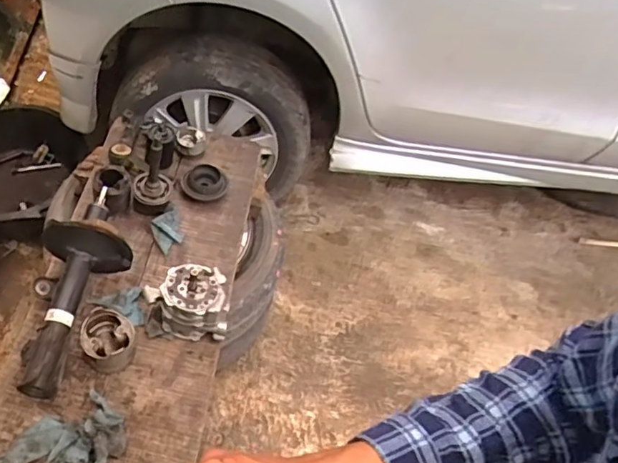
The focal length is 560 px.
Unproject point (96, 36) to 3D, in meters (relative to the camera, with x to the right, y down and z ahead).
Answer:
(-0.565, -0.521, 1.414)

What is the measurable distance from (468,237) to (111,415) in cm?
143.2

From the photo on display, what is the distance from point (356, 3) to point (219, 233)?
642 mm

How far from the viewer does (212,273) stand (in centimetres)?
93.3

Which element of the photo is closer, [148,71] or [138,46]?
[148,71]

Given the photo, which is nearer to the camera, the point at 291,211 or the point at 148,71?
the point at 148,71

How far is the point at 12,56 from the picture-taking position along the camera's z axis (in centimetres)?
184.6

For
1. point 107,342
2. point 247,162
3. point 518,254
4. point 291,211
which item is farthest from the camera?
point 518,254

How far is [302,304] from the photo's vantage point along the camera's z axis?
167.7 centimetres

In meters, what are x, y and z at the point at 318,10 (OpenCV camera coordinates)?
(0.012, -0.508, 1.332)

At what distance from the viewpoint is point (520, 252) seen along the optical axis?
1.991m

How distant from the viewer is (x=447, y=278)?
1.867 meters

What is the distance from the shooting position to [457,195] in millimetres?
2082

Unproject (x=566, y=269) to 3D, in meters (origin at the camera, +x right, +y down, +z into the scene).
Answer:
(0.775, 0.121, 1.997)

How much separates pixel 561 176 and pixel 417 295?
491 mm

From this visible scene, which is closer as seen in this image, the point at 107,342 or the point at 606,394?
the point at 606,394

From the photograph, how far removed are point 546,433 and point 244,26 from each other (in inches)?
51.99

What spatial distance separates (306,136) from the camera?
1580 millimetres

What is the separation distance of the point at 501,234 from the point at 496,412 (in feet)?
5.372

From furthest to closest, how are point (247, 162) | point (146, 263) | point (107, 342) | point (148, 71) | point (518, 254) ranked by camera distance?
point (518, 254)
point (148, 71)
point (247, 162)
point (146, 263)
point (107, 342)

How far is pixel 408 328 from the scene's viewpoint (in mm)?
1724

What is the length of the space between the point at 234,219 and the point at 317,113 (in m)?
0.798

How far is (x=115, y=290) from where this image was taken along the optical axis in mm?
971
